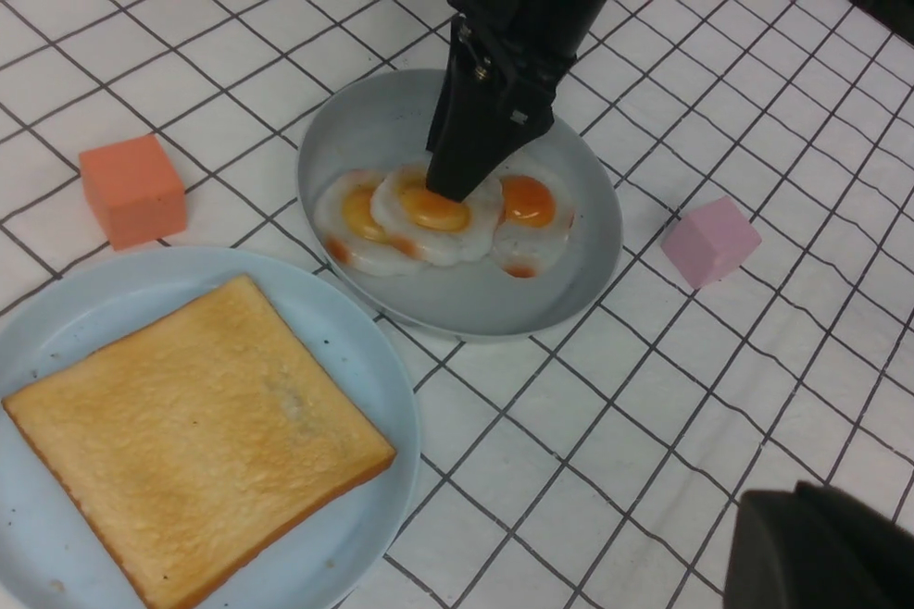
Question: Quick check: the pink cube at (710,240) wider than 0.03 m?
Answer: yep

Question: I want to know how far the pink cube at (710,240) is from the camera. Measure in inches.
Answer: 19.0 in

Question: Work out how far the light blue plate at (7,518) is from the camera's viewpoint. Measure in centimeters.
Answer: 33.7 cm

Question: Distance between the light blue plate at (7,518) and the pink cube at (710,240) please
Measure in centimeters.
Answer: 38.0 cm

